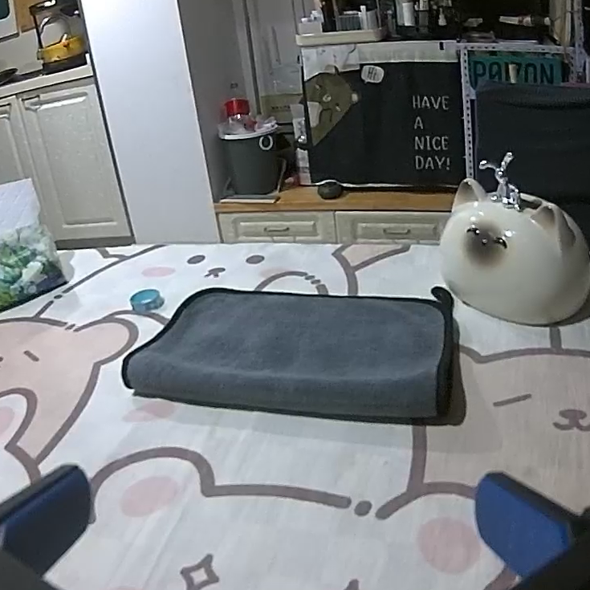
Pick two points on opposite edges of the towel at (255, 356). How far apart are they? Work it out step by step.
Real size ≈ 31.0 cm
Edges: (124, 356), (457, 356)
Size in pixels = 457 - 124 = 333 px
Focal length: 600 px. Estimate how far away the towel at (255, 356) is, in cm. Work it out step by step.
Distance from the camera = focal length * real size / size in pixels = 600 * 31.0 / 333 = 55.9 cm
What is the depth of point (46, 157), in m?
2.557
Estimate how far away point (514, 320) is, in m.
0.580
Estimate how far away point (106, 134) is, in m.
2.410
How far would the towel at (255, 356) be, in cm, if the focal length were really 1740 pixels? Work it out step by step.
Distance from the camera = focal length * real size / size in pixels = 1740 * 31.0 / 333 = 162.0 cm
